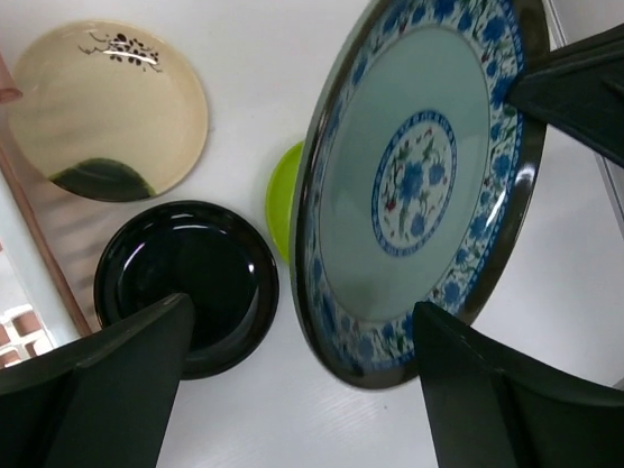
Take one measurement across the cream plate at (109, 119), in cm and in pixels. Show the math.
Physical size ≈ 15.0 cm
Opposite edges: (97, 198), (121, 24)
Size in pixels = √((121 − 97)² + (198 − 24)²) = 176 px
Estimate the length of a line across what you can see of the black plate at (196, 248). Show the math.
Physical size ≈ 14.8 cm
Opposite edges: (116, 236), (266, 332)
Size in pixels = √((266 − 116)² + (332 − 236)²) = 178 px
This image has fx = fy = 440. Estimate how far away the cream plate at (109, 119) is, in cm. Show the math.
Distance = focal length × physical size / size in pixels = 440 × 15.0 / 176 = 37.5 cm
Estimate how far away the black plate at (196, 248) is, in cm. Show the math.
Distance = focal length × physical size / size in pixels = 440 × 14.8 / 178 = 36.6 cm
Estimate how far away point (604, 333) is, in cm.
55.3
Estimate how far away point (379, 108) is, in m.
0.14
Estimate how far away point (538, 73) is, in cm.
17.2
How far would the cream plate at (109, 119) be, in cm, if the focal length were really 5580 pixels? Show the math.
Distance = focal length × physical size / size in pixels = 5580 × 15.0 / 176 = 475.6 cm
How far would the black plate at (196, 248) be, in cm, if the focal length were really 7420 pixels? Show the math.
Distance = focal length × physical size / size in pixels = 7420 × 14.8 / 178 = 616.9 cm
